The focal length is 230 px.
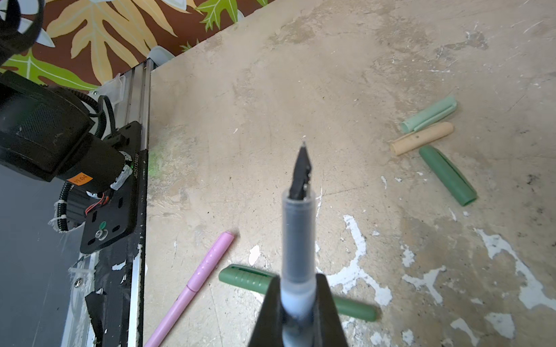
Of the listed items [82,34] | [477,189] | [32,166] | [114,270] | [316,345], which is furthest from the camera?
[82,34]

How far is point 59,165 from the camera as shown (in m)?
0.267

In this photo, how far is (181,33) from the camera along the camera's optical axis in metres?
0.506

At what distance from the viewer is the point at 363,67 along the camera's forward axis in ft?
0.962

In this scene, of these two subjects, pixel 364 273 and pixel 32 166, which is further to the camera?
pixel 32 166

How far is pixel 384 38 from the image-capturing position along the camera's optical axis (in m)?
0.305

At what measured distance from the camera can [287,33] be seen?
39.6 cm

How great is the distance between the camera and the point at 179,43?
1.704ft

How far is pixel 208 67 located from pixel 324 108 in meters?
0.262

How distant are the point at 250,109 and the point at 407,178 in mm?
223

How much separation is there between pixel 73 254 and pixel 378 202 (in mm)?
376

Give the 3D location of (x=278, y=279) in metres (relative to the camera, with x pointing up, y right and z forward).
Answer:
(-0.039, 0.000, 0.092)

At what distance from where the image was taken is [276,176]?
0.264 meters

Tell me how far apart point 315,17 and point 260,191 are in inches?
12.44

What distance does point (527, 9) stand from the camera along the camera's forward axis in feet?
0.808

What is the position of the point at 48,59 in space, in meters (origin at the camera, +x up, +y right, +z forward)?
(0.211, -0.447, 0.467)

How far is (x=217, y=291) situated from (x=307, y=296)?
183 mm

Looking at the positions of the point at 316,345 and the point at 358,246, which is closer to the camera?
the point at 316,345

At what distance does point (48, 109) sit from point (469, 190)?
1.325 ft

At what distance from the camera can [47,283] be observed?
30.9 cm

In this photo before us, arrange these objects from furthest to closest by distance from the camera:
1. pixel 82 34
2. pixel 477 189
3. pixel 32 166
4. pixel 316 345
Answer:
pixel 82 34
pixel 32 166
pixel 477 189
pixel 316 345

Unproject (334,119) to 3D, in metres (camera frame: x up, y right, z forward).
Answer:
(0.063, 0.070, 0.272)
